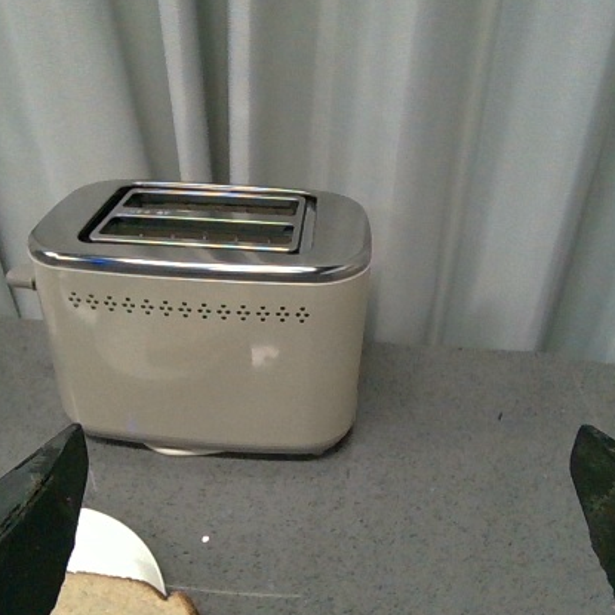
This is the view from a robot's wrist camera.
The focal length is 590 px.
1. do the fingertips overshoot the plate located at [108, 549] when the gripper goes 0.28 metres forward? Write 1 for yes and 0 for no.
1
2. Would a leftward move of the gripper carry it toward the plate located at [108, 549]? Write 1 for yes and 0 for no.
1
3. To reach the toaster, does the plate located at [108, 549] need to go left or right, judging by the image?
right
4. As seen in this image, should the gripper go up or down to move toward the plate located at [108, 549]?
down
5. In the image, to move the plate located at [108, 549] to the toaster, is the direction down or up?
up
